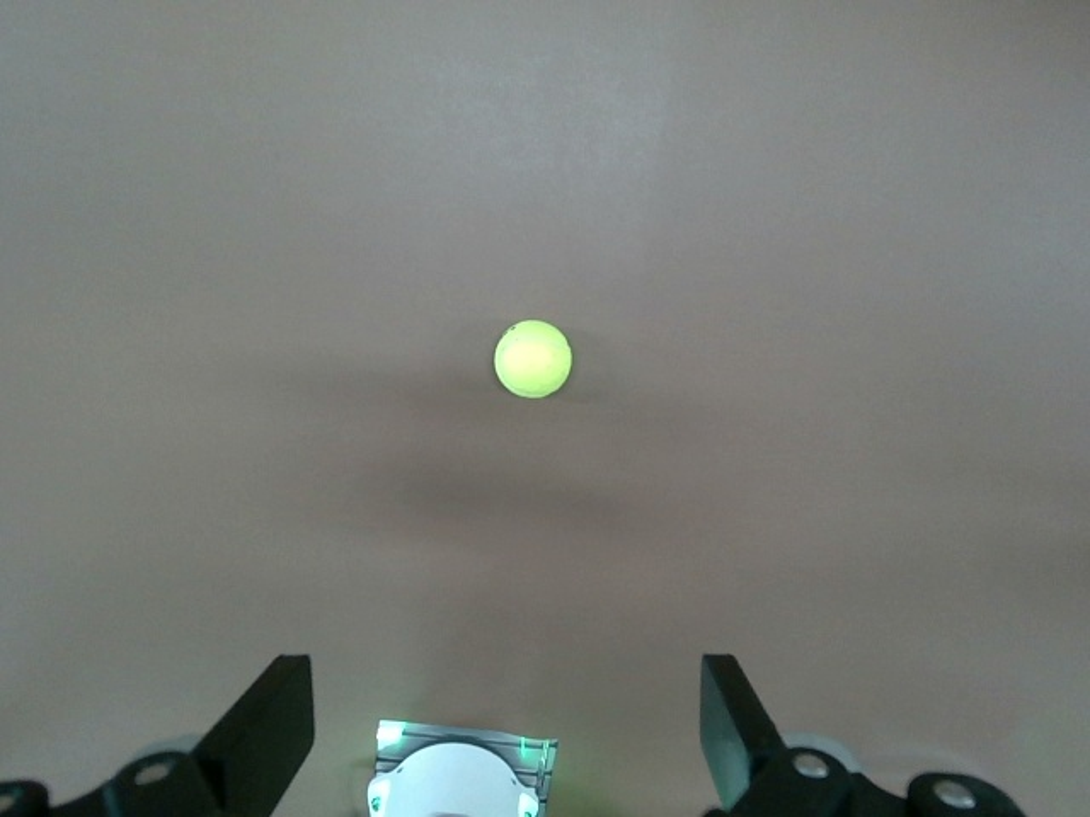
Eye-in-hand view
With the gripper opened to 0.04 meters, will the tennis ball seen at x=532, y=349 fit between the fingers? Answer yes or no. no
